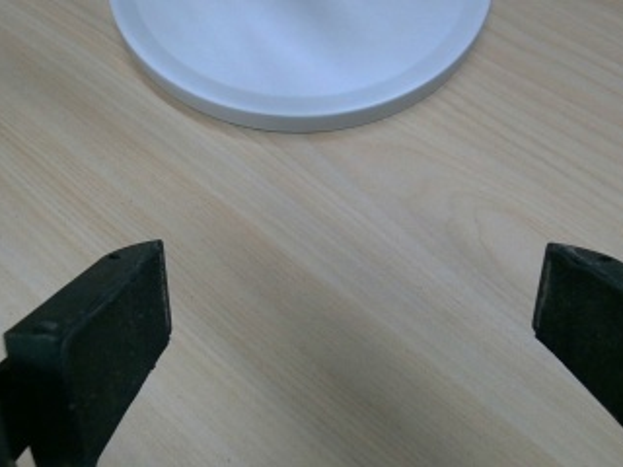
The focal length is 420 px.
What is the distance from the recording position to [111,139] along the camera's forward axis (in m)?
0.203

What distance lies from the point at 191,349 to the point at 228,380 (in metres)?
0.020

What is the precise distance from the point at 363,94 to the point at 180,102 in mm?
90

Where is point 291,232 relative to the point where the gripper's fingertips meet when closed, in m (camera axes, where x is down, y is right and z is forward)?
(-0.007, -0.019, 0.074)

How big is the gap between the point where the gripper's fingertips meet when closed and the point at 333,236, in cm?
7.4

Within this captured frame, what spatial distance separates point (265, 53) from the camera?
0.684 ft

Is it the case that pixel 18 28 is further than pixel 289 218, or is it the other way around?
pixel 18 28

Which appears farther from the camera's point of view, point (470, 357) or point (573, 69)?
point (573, 69)

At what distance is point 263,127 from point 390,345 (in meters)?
0.114

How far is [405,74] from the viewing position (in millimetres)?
202

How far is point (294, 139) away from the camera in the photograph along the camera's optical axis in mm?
203

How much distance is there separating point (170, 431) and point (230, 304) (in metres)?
0.052

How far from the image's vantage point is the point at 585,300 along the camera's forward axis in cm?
8.1

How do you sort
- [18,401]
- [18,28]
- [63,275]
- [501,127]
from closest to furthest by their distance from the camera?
[18,401] < [63,275] < [501,127] < [18,28]

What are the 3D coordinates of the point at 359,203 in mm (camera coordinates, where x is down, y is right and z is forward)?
(-14, 22, 191)

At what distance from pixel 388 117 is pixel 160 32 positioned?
0.402 feet

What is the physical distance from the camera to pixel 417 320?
0.570 feet

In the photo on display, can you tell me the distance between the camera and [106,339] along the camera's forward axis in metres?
0.070

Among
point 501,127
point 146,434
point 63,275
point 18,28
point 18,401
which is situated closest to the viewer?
point 18,401

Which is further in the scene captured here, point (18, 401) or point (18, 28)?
point (18, 28)

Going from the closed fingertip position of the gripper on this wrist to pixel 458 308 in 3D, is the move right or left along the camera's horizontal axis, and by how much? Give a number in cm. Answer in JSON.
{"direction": "right", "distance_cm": 5.1}

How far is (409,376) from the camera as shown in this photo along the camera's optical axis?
166 mm

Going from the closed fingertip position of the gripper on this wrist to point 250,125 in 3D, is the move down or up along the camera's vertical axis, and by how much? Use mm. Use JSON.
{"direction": "up", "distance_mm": 58}

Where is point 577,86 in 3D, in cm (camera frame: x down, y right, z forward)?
(-7.6, 13.6, 21.4)

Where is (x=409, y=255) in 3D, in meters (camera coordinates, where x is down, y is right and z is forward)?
(0.010, 0.043, 0.183)

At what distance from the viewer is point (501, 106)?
210 millimetres

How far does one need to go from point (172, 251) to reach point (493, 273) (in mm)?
139
